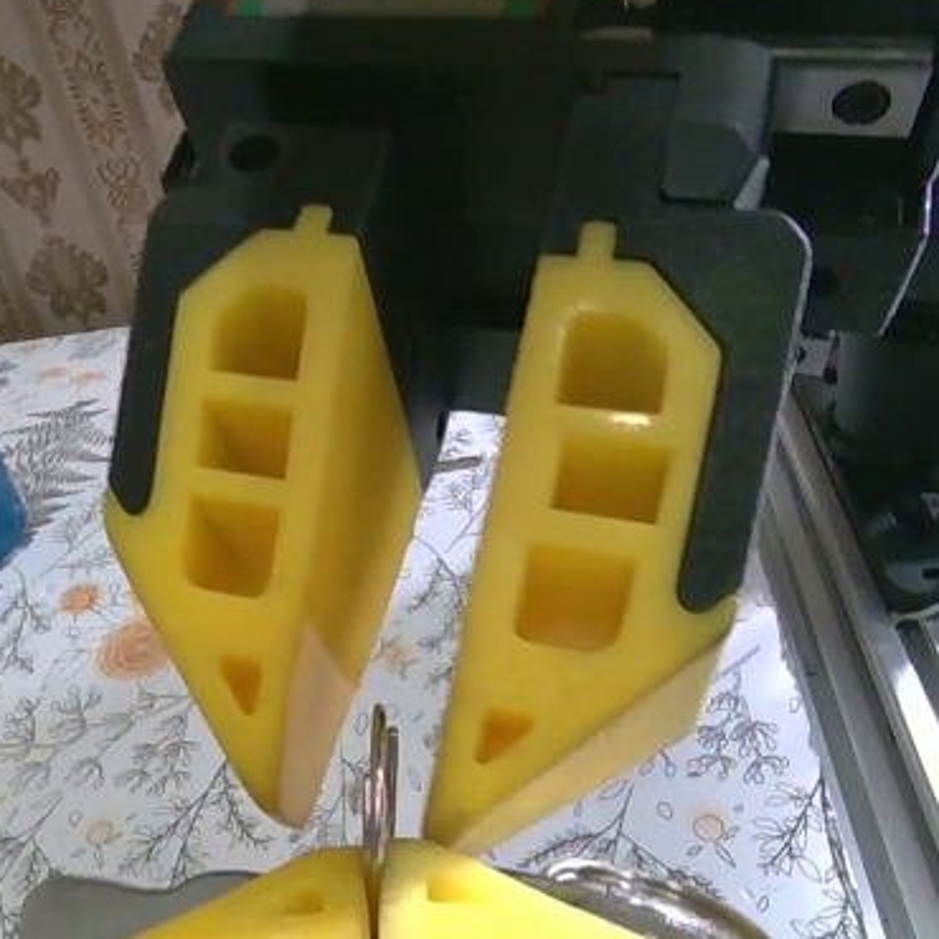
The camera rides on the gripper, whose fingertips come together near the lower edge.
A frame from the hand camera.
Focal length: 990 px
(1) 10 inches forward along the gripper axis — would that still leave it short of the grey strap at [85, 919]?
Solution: No.
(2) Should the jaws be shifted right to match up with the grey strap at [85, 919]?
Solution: No.
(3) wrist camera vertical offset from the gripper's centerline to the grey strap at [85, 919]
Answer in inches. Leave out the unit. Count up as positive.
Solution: -6.8
